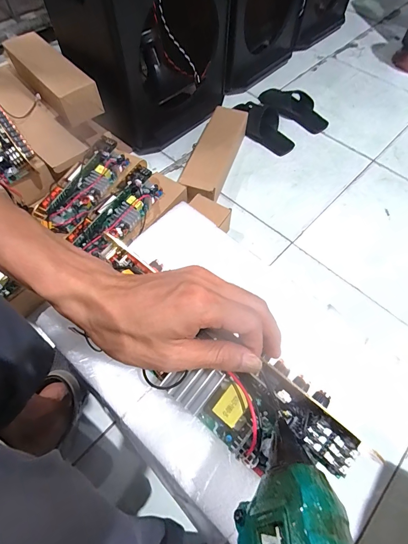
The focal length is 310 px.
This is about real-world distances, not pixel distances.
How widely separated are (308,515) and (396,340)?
1.914ft

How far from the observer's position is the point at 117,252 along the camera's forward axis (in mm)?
306

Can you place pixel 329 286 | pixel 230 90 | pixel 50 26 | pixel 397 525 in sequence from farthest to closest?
pixel 50 26 > pixel 230 90 > pixel 329 286 > pixel 397 525

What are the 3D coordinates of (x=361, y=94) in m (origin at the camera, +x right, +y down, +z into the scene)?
(0.530, -0.598, 1.047)

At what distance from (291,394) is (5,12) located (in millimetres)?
1524

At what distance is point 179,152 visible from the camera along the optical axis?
0.895 m

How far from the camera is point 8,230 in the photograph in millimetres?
215

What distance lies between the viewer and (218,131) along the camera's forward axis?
2.707ft

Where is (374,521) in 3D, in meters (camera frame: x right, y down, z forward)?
(0.268, 0.393, 0.490)

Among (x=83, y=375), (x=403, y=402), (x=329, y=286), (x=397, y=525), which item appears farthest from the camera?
(x=329, y=286)

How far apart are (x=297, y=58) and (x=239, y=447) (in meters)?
1.304

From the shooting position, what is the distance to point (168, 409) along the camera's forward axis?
0.273 meters

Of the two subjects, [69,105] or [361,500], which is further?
[69,105]

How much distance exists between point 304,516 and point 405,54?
1.519m

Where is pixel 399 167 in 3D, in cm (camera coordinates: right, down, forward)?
(55.3, -29.5, 88.0)

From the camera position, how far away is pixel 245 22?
36.75 inches

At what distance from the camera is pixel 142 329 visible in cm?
19.0

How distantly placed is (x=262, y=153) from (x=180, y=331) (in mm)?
827

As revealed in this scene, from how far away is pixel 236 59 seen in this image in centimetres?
97.9

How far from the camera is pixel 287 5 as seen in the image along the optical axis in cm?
100.6

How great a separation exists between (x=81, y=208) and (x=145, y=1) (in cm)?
45.1

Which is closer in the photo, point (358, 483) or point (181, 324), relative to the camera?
point (181, 324)
